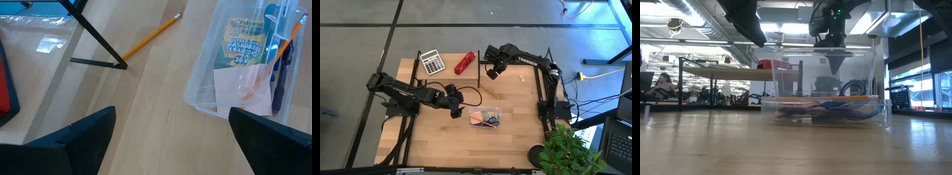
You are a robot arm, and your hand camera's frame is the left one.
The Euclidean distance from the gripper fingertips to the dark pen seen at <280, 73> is 0.234 metres.
